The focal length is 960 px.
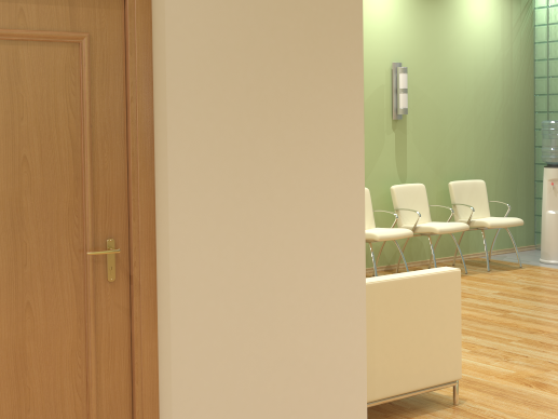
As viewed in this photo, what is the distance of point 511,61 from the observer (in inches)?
423

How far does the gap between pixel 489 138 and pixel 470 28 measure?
1247mm

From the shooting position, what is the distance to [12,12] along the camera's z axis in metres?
3.20

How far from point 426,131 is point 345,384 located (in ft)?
20.3

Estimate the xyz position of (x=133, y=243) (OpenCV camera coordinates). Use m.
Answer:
(-0.53, 0.12, 3.51)

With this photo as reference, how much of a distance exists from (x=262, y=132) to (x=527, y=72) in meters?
7.78

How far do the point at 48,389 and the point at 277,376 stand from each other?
0.98 metres

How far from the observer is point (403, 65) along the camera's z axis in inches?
385

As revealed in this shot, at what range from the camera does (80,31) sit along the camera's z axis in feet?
11.0

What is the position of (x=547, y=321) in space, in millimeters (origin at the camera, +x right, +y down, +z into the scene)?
(2040, 845, 7286)

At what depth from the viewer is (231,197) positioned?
3759 millimetres

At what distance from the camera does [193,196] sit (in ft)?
12.0

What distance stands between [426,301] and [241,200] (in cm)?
163

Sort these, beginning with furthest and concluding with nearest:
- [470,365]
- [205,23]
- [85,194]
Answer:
[470,365]
[205,23]
[85,194]

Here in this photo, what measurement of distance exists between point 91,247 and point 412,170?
687 cm

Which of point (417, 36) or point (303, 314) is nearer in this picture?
point (303, 314)

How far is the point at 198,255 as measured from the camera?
145 inches

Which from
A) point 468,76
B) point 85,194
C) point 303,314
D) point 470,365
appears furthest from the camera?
point 468,76

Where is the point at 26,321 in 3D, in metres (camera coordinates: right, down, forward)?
(-0.86, 0.38, 3.32)

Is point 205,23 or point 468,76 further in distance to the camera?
point 468,76

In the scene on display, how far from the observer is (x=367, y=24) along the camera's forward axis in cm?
946

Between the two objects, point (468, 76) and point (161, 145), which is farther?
point (468, 76)

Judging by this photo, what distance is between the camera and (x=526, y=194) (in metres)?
11.0
